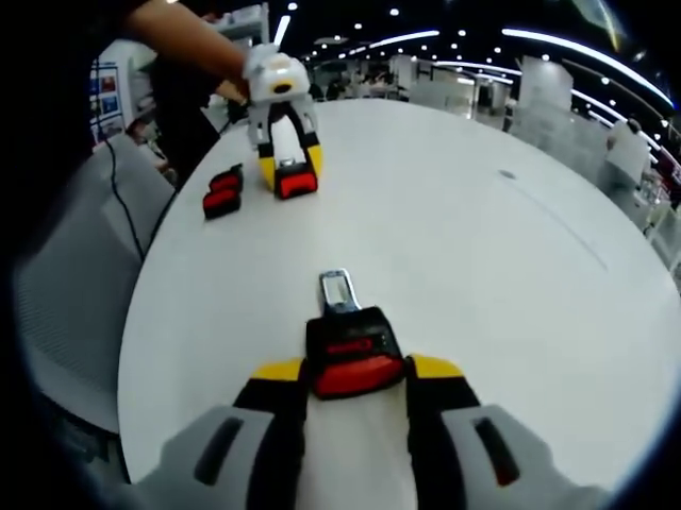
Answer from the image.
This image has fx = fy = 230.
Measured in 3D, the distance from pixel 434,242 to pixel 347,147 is 31.7 cm.
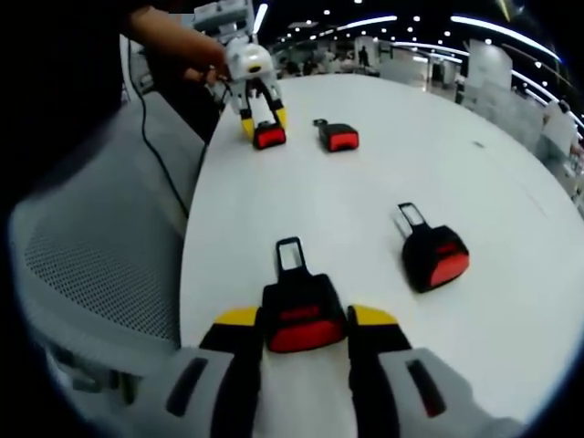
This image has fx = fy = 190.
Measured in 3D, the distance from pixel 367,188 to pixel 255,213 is 13.0 cm.
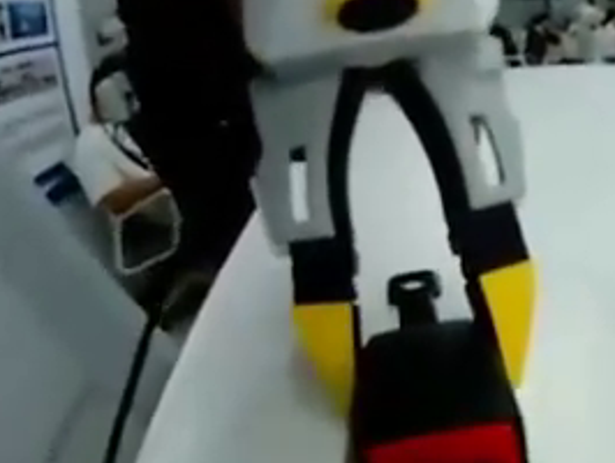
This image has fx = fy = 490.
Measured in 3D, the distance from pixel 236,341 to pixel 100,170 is 143.8 cm.
